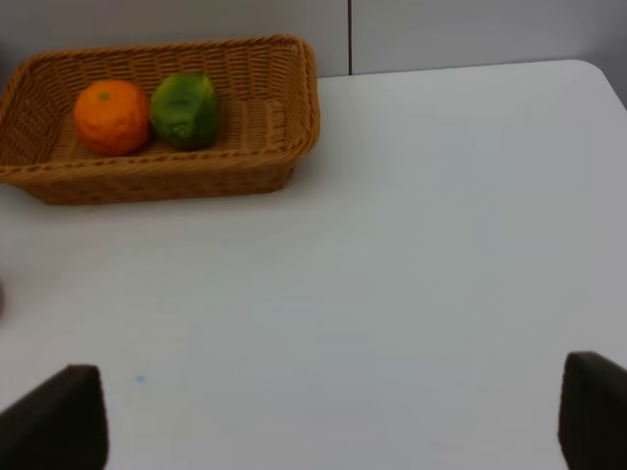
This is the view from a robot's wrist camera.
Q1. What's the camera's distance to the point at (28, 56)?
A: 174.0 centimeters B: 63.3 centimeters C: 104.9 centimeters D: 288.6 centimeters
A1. B

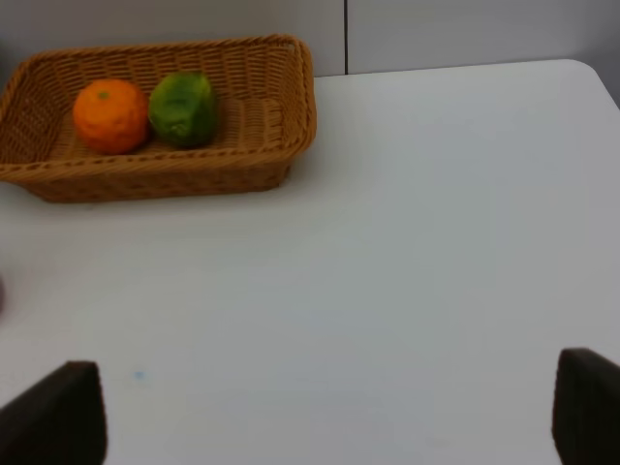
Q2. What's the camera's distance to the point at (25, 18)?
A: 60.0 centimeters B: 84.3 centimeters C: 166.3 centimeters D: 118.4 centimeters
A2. A

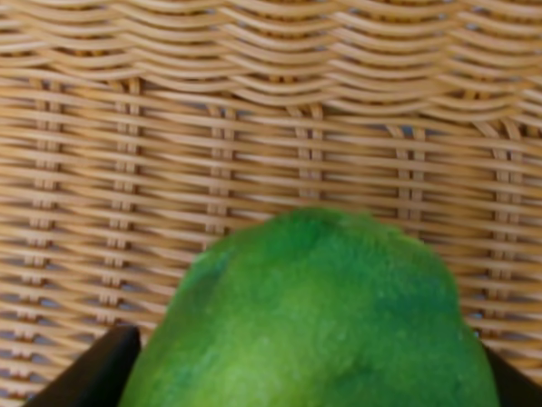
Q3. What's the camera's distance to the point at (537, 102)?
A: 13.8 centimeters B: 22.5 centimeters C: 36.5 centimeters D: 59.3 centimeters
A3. A

